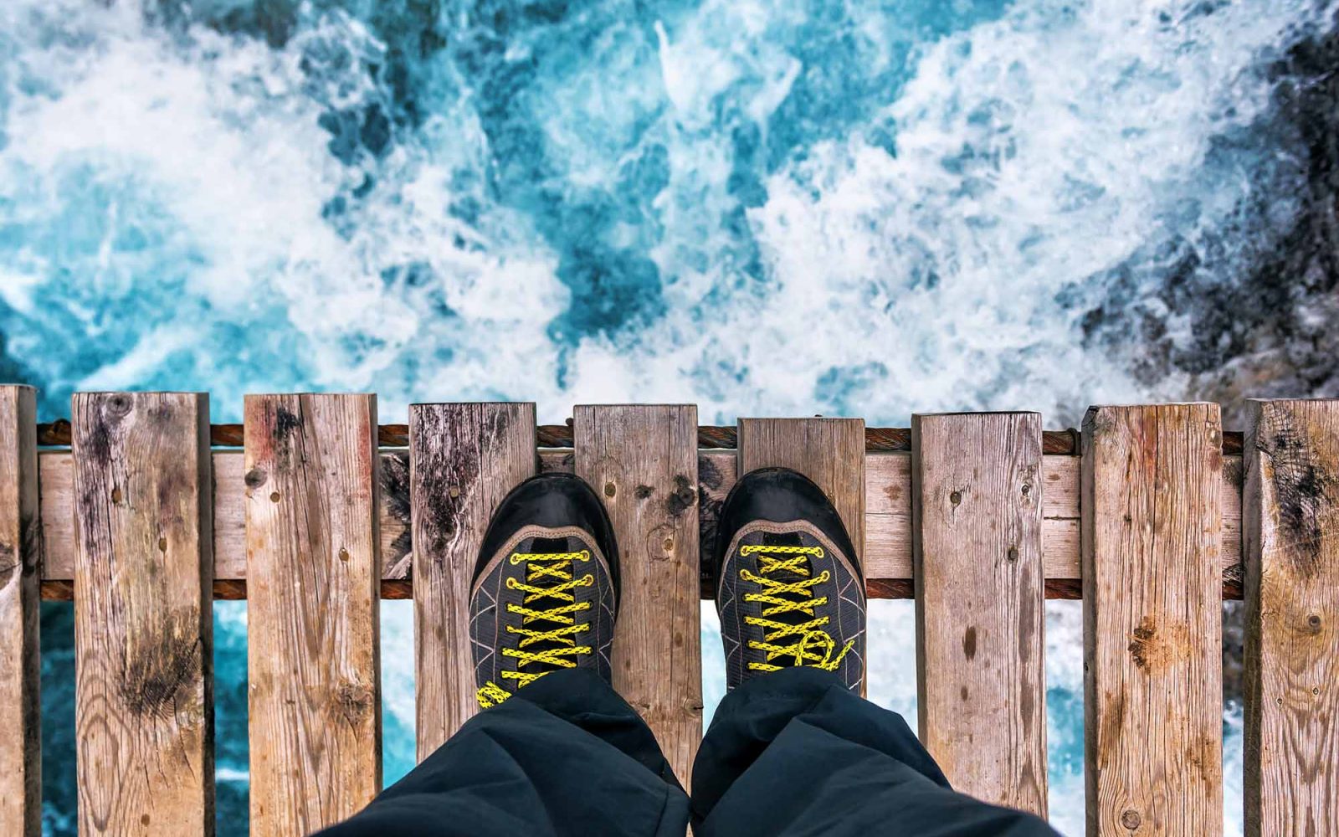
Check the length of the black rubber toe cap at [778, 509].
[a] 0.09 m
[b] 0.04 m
a

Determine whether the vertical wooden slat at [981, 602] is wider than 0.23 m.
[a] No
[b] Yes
a

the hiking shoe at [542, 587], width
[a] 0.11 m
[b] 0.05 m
a

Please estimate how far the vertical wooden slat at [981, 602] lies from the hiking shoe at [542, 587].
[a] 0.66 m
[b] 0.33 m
b

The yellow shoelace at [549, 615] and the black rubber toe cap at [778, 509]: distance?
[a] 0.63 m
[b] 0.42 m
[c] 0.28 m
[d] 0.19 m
d

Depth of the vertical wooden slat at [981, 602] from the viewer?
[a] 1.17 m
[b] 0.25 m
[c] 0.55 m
c

